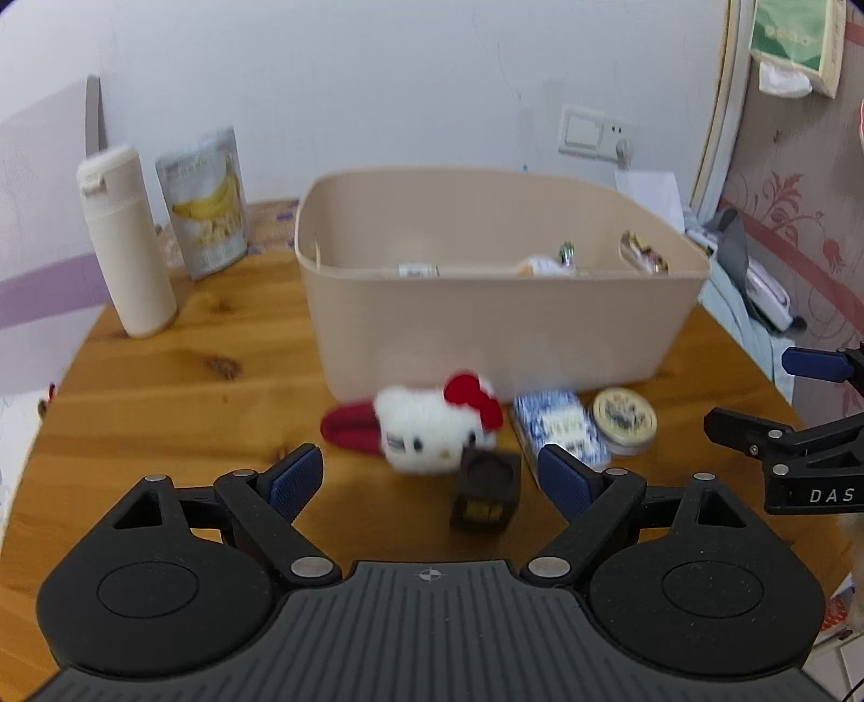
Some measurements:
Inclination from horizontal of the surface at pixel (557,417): 1 deg
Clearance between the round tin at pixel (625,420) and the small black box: 7.9 cm
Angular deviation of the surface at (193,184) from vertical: 8 deg
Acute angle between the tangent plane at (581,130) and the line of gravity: 2 deg
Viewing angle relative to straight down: 49 deg
